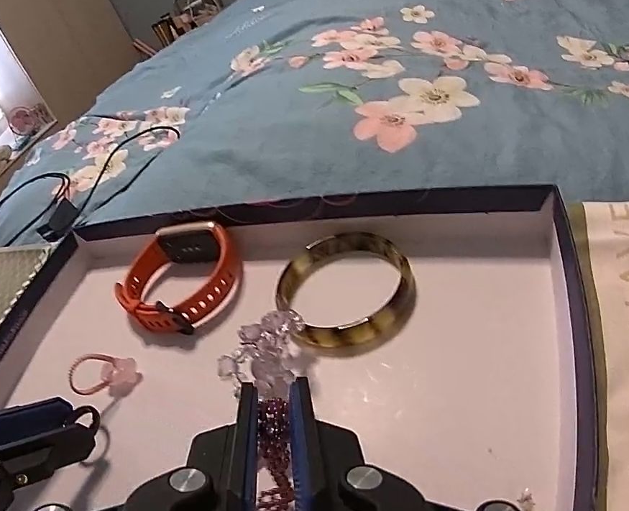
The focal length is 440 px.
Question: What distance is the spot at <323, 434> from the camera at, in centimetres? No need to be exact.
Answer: 9 centimetres

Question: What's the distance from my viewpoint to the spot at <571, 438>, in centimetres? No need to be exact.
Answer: 12 centimetres

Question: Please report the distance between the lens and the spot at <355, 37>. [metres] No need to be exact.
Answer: 0.62 metres

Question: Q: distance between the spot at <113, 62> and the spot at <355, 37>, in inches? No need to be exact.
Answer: 94 inches

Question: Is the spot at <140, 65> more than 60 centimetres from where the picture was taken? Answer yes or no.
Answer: yes

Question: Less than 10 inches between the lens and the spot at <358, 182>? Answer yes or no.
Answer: no

